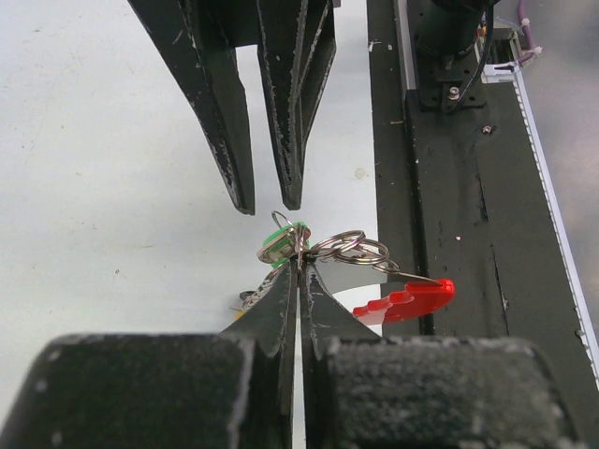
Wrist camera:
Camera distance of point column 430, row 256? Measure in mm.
332
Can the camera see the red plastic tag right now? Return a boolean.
True
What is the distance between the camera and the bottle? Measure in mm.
Not visible
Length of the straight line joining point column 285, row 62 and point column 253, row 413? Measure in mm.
104
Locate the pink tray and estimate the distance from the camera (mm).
Pink tray not found
